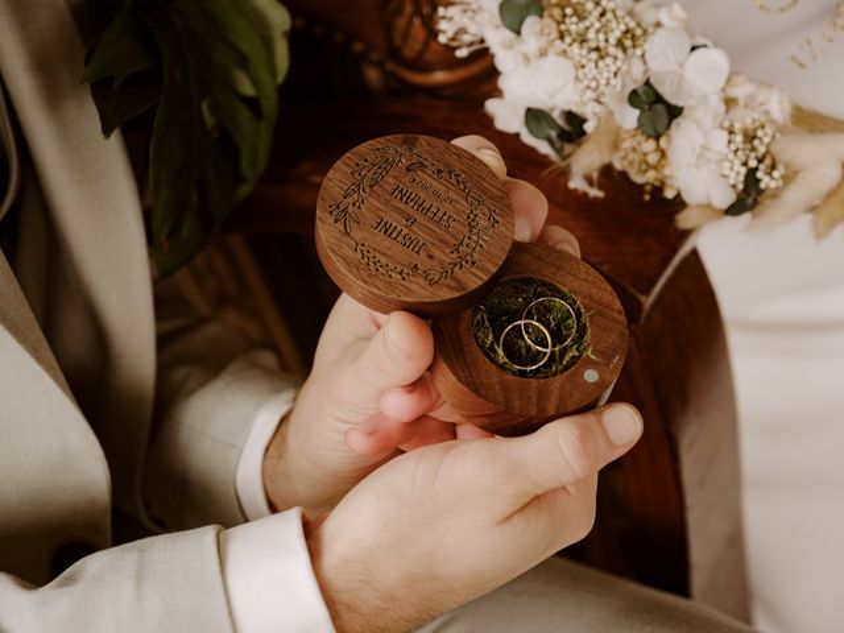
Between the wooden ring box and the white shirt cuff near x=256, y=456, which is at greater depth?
The white shirt cuff

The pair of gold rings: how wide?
~2 centimetres

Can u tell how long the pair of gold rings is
~3 centimetres

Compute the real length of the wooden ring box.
~12 centimetres

